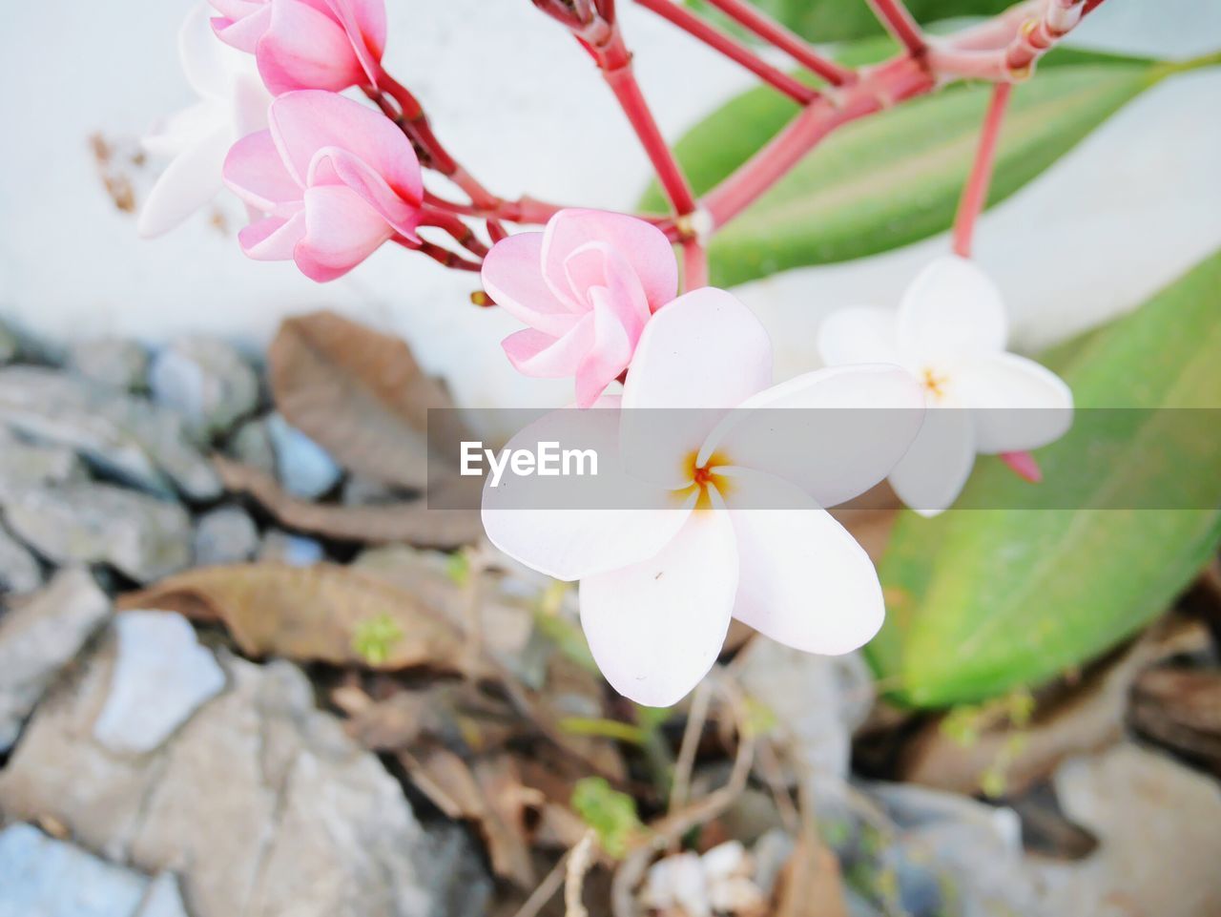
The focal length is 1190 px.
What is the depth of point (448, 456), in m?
0.417
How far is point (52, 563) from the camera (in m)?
0.357
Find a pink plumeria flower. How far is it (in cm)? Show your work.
Pixel: (714, 503)
Edges: (587, 635), (842, 367)
Apparent size = sqrt((842 - 587)^2 + (635 - 367)^2) = 370 px
Actual size: about 5.4 cm
Distance from the camera = focal length * actual size / apparent size = 1190 * 5.4 / 370 = 17.4 cm
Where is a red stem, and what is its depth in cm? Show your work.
Pixel: (814, 131)
Edges: (706, 209), (919, 62)
Apparent size = sqrt((919 - 706)^2 + (209 - 62)^2) = 259 px
Actual size: about 5.1 cm
Distance from the camera = focal length * actual size / apparent size = 1190 * 5.1 / 259 = 23.4 cm
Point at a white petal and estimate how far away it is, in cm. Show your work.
Pixel: (580, 505)
Edges: (485, 494), (690, 514)
Apparent size = sqrt((690 - 485)^2 + (514 - 494)^2) = 206 px
Actual size: about 3.0 cm
Distance from the camera = focal length * actual size / apparent size = 1190 * 3.0 / 206 = 17.3 cm
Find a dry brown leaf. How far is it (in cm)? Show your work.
Pixel: (309, 614)
Edges: (121, 597), (463, 638)
Apparent size = sqrt((463 - 121)^2 + (638 - 597)^2) = 344 px
Actual size: about 10.0 cm
Distance from the camera = focal length * actual size / apparent size = 1190 * 10.0 / 344 = 34.6 cm
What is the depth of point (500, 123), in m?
0.376
